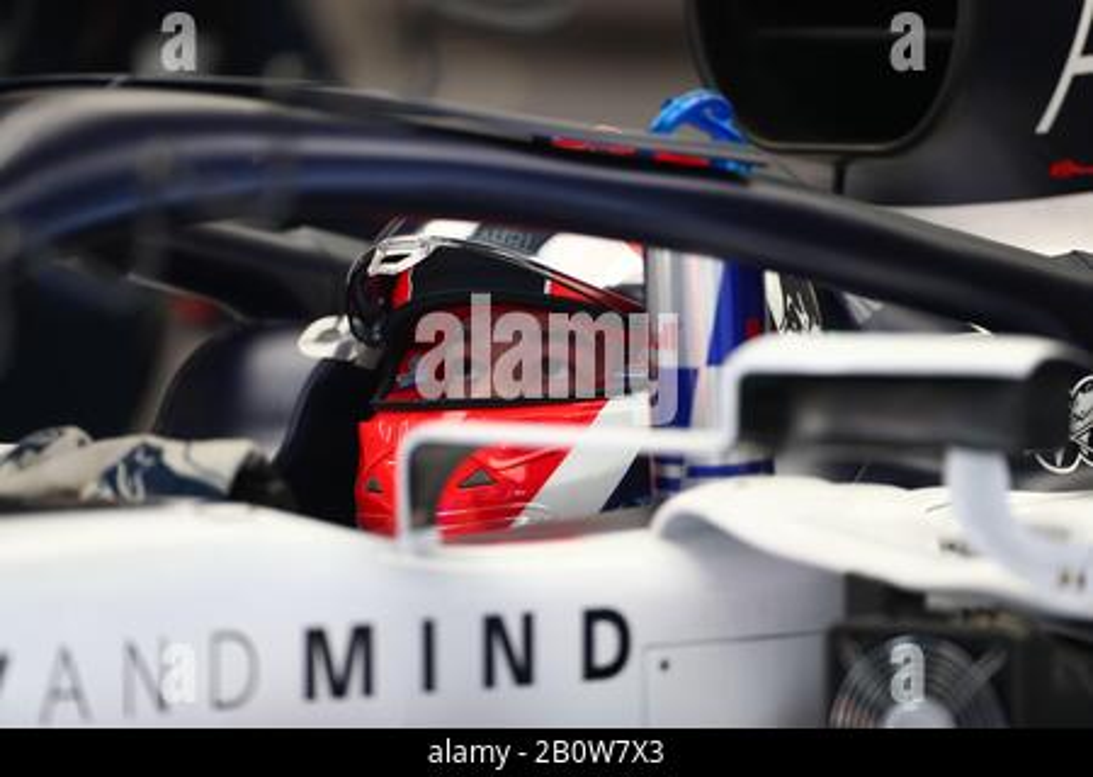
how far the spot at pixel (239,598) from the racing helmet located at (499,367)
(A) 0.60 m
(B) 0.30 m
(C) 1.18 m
(A)

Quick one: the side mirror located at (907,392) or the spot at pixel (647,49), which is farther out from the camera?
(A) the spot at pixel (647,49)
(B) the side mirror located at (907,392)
(A)

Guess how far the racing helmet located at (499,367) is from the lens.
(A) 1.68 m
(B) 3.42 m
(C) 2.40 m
(C)

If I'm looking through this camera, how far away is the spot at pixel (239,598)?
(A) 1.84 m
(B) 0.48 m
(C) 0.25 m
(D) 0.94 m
(A)

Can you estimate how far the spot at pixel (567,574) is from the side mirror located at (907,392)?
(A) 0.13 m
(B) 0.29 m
(B)

